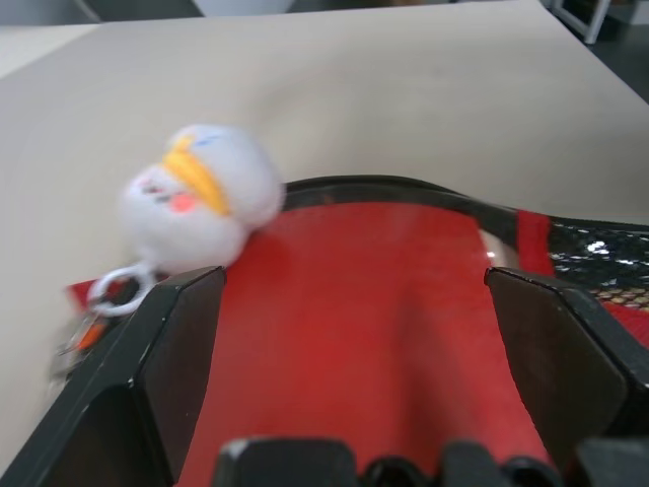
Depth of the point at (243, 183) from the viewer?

Close to 16.6 cm.

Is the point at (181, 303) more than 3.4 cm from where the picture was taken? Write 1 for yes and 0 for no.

1

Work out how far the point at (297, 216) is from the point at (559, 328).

13.5 cm or so.

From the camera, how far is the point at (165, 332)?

About 6.6 cm from the camera.

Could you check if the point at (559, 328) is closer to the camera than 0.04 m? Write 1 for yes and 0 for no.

0

